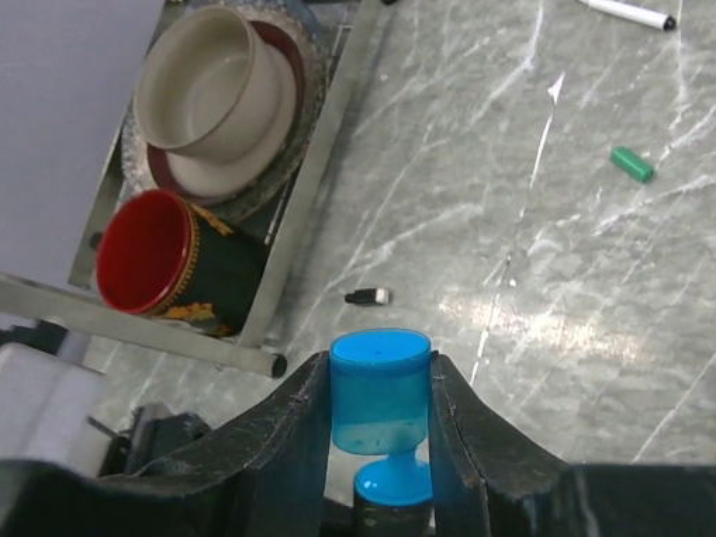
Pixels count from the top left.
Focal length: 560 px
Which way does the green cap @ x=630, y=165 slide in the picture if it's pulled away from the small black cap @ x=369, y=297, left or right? right
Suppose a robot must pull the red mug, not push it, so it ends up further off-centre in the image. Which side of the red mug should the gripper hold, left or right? left
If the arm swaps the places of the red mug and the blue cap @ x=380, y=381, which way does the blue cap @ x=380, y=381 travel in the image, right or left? left
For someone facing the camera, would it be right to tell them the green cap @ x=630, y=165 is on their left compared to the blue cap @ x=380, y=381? yes
